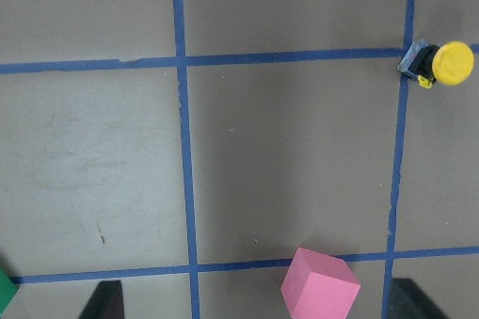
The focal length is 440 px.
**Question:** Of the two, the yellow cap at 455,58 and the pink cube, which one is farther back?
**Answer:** the pink cube

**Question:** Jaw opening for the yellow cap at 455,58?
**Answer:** 3.8 cm

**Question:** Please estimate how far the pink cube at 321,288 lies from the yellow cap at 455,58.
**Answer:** 26.0 cm

